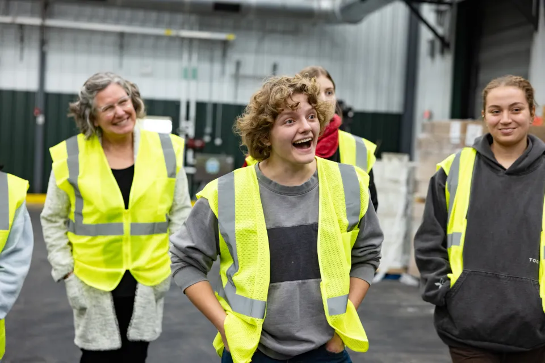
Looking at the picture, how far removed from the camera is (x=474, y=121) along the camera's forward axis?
5.68 m

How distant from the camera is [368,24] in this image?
12.2m

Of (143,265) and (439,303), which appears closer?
(439,303)

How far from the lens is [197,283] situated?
5.52ft

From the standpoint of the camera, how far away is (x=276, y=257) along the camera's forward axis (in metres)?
1.64

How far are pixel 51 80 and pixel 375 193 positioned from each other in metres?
9.67

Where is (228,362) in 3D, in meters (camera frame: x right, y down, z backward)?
(-0.12, 0.51, -1.70)

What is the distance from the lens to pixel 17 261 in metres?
1.99

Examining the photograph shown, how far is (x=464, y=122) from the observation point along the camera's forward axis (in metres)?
5.84

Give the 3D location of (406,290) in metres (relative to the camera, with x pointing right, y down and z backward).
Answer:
(1.34, 1.09, -6.07)

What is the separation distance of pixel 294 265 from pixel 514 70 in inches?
336

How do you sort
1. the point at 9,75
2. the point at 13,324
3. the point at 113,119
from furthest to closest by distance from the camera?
the point at 9,75, the point at 13,324, the point at 113,119

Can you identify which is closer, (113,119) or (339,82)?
(113,119)

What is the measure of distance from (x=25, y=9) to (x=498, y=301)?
10894mm

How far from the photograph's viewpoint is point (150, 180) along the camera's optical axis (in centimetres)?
260

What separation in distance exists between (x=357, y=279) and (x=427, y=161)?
4612mm

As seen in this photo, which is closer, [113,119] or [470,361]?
[470,361]

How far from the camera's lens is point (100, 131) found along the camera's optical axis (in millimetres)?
2680

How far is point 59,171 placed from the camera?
2547 millimetres

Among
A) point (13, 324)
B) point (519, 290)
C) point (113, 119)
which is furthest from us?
point (13, 324)

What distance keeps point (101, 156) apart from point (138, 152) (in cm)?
16

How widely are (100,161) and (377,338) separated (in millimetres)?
2742

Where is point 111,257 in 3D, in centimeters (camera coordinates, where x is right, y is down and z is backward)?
(-68, 32, -258)
